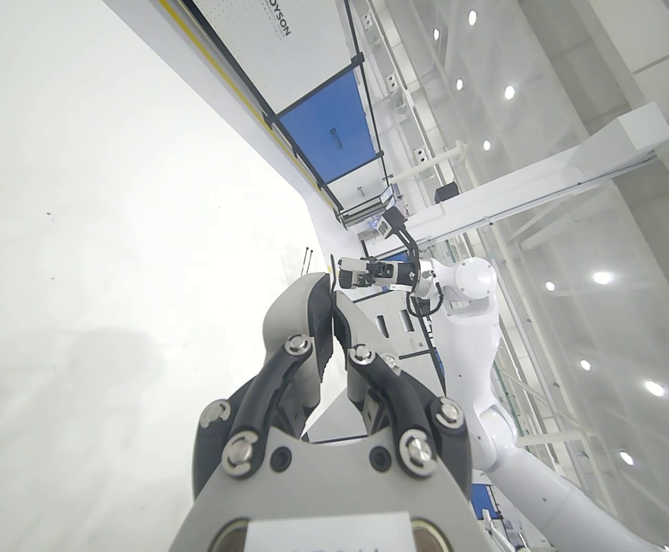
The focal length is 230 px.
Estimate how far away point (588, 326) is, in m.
2.988
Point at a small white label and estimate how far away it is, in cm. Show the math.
Position in the image: (372, 531)
Opposite edges: (247, 531), (411, 531)
Size in the image = 411 - 247 = 164 px
Actual size ~ 3.3 cm
Distance = focal length * actual size / size in the image = 230 * 3.3 / 164 = 4.6 cm
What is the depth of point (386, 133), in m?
3.802
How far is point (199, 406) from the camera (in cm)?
22.8
